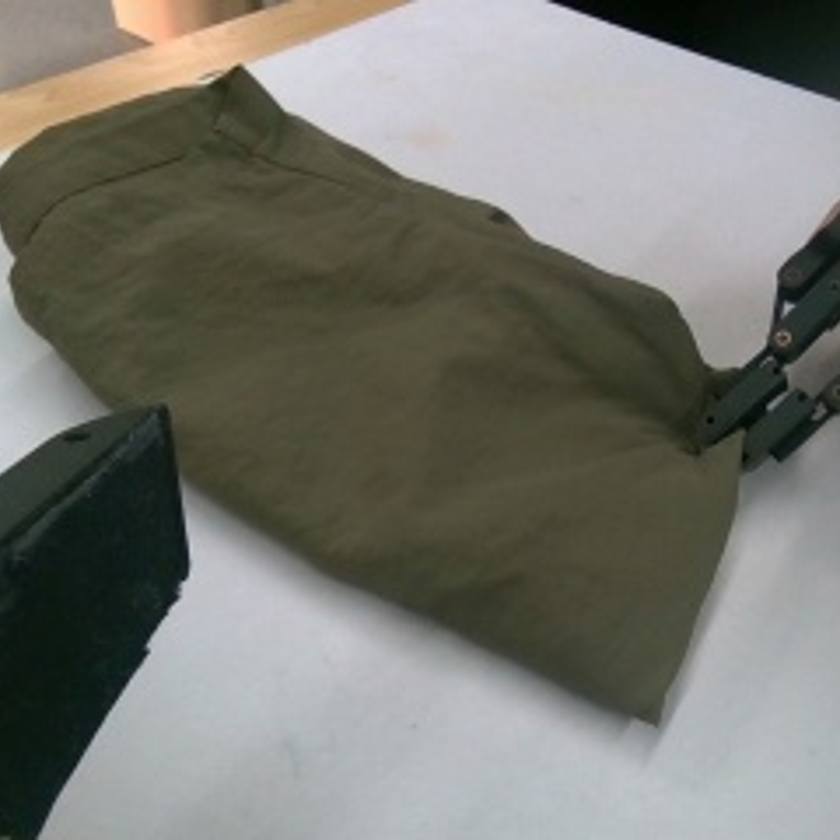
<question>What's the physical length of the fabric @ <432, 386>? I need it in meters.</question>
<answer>I'd guess 0.279 meters.</answer>
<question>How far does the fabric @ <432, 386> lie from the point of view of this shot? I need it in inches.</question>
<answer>About 9.6 inches.</answer>
